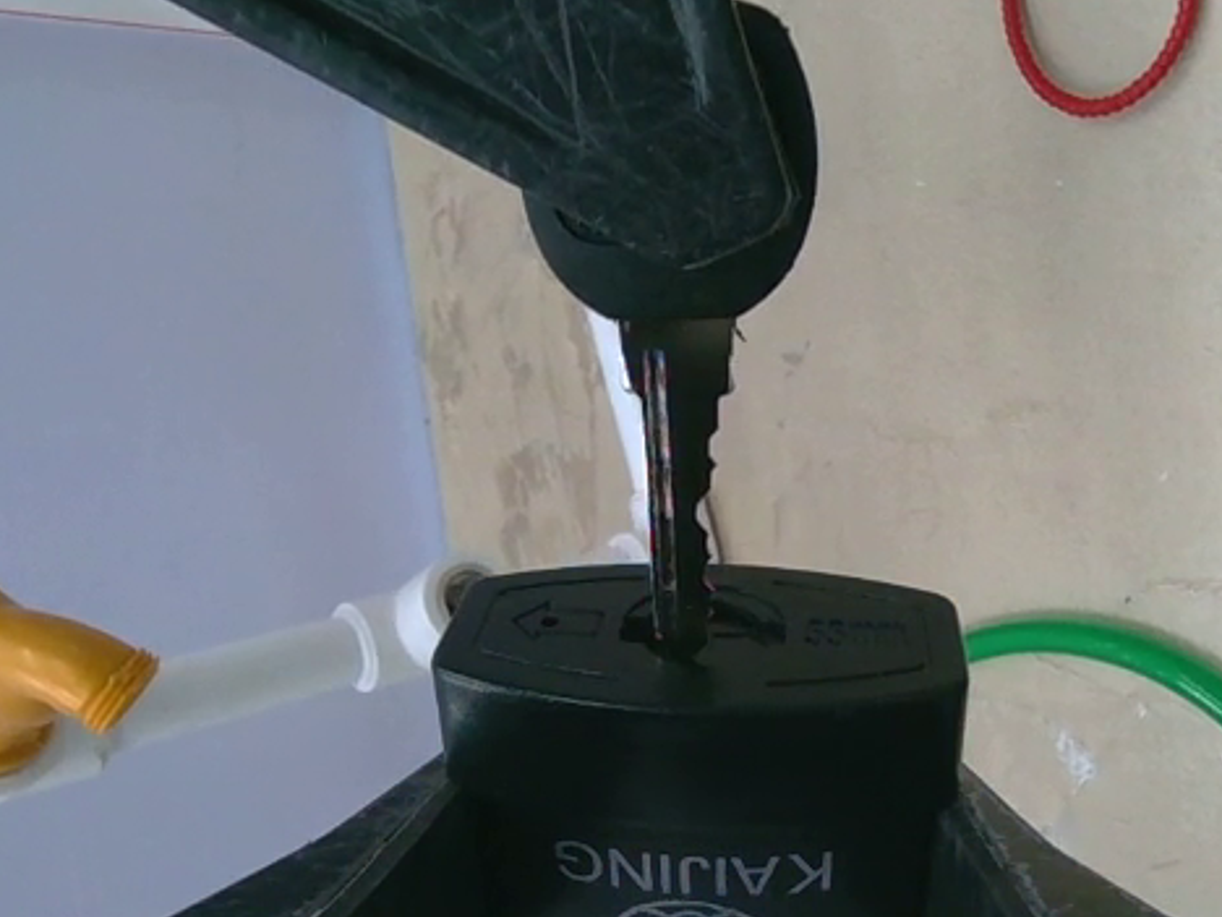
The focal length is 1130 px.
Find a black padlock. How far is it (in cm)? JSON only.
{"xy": [714, 792], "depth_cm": 11.3}
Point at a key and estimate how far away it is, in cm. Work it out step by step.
Position in the image: (677, 348)
Opposite edges: (677, 320), (677, 659)
Apparent size = 659 − 320 = 339 px
Actual size ≈ 3.5 cm
Distance from the camera = focal length × actual size / apparent size = 1130 × 3.5 / 339 = 11.7 cm
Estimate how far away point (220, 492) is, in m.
0.659
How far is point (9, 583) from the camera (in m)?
0.590
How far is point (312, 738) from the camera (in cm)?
71.1
